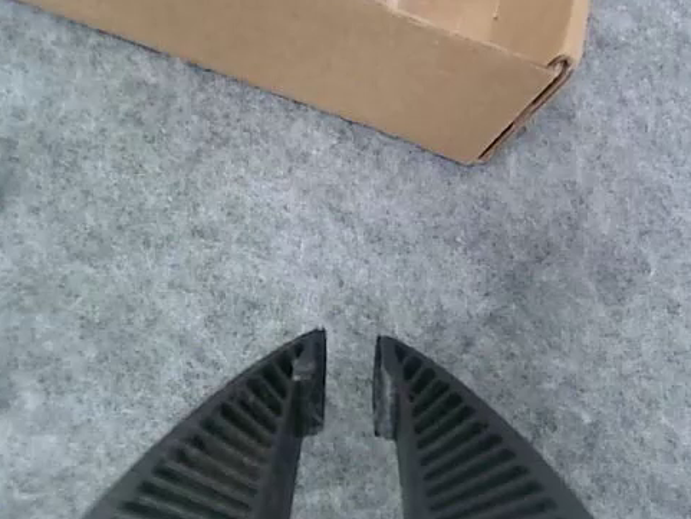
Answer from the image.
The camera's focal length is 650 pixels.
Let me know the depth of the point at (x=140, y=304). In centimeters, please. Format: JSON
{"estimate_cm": 16.2}
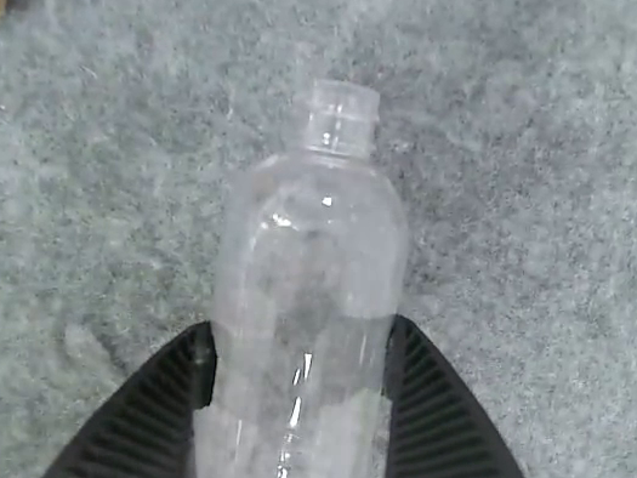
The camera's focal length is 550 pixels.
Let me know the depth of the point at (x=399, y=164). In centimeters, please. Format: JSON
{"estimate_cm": 18.0}
